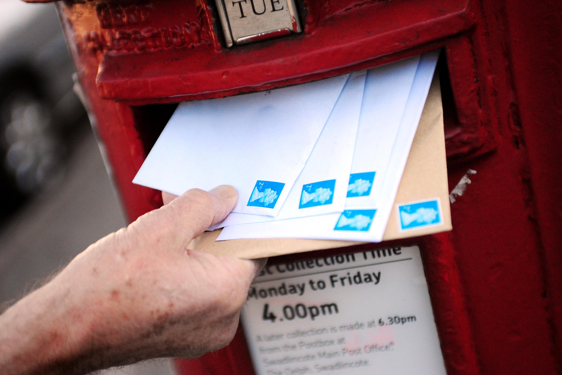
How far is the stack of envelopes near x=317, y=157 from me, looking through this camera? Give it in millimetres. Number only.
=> 454
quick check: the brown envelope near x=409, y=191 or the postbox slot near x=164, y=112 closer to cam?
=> brown envelope
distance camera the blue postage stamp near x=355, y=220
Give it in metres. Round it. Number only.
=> 0.42
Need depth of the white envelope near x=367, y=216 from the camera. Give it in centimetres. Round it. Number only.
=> 42
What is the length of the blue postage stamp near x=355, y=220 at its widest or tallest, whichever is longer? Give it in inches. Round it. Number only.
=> 1
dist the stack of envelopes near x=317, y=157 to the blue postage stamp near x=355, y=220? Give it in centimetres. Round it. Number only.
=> 6
